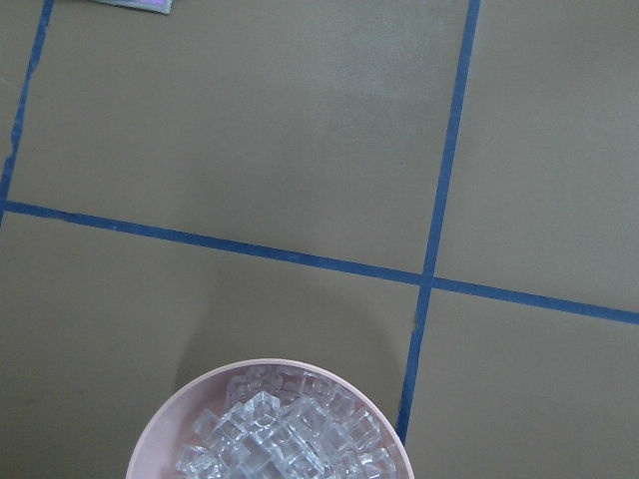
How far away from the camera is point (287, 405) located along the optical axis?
0.358 metres

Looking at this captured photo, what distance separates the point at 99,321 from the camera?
423 millimetres

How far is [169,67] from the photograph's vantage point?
437mm

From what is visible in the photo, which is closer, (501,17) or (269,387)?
(269,387)

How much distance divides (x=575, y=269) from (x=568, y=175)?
0.085 m

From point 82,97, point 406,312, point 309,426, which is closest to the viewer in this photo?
point 309,426

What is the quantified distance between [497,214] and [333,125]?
0.553 ft

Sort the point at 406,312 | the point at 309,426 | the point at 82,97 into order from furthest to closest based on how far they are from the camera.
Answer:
the point at 82,97
the point at 406,312
the point at 309,426

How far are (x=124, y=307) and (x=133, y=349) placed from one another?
3.9 centimetres

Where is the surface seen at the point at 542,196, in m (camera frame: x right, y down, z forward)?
(0.199, -0.037, 0.413)

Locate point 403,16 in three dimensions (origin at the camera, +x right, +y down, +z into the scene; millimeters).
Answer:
(77, -207, 430)

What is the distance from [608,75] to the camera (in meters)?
0.418

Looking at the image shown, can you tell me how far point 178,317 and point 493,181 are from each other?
1.021ft

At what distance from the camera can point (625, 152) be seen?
0.412m

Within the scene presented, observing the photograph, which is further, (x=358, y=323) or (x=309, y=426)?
(x=358, y=323)

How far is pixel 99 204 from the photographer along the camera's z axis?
16.95 inches

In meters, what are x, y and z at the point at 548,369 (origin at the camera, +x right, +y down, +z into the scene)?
(0.199, 0.115, 0.403)

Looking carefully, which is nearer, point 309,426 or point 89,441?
point 309,426

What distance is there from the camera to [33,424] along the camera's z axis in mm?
419

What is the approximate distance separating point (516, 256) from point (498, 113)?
0.131 m

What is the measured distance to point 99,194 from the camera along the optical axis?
431mm

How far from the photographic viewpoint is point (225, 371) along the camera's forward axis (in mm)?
321

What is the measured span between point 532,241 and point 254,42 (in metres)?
0.315
